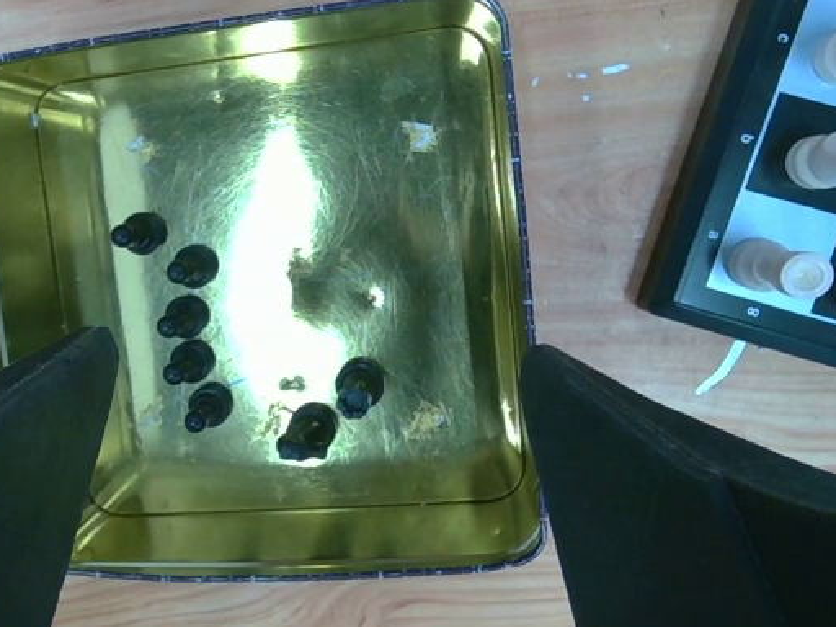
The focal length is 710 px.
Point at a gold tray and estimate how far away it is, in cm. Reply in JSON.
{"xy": [302, 129], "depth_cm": 25.3}
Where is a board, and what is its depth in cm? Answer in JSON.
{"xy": [774, 105], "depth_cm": 21.8}
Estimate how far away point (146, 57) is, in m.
0.236
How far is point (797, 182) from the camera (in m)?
0.217
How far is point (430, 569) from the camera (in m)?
0.209
